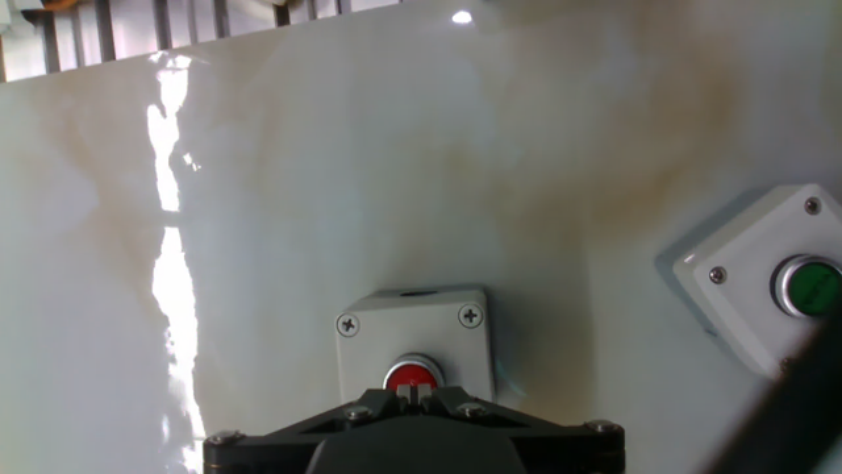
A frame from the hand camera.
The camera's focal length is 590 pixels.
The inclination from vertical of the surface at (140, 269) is 90 degrees.
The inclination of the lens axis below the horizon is 83 degrees.
